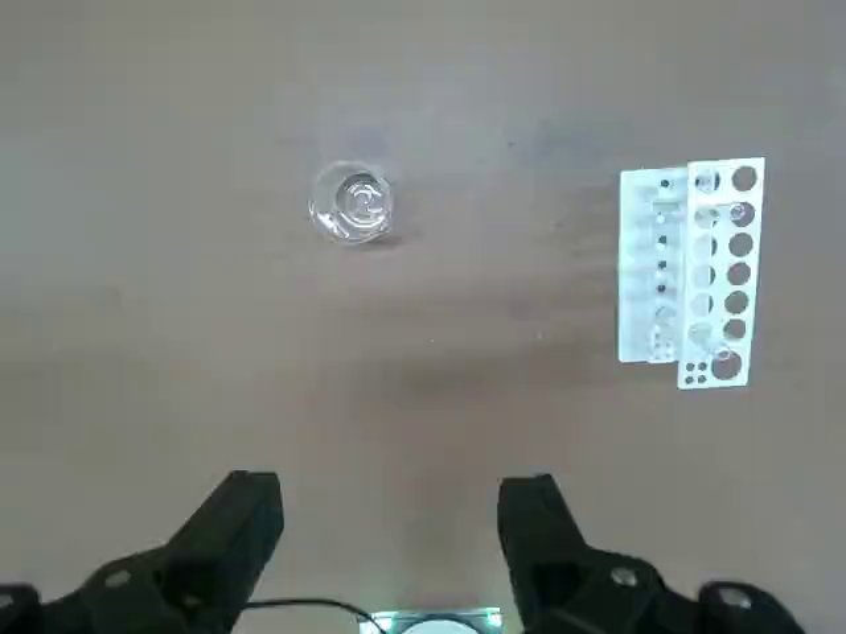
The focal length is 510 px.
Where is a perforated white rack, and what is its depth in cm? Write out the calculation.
Pixel: (692, 218)
Endpoints: (688, 389), (692, 163)
Span in the image = √((692 − 688)² + (389 − 163)²) = 226 px
Physical span ≈ 22.0 cm
Depth = focal length × physical span / span in the image = 510 × 22.0 / 226 = 49.6 cm
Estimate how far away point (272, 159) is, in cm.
56.7
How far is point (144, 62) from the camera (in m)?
0.548
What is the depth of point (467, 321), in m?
0.604
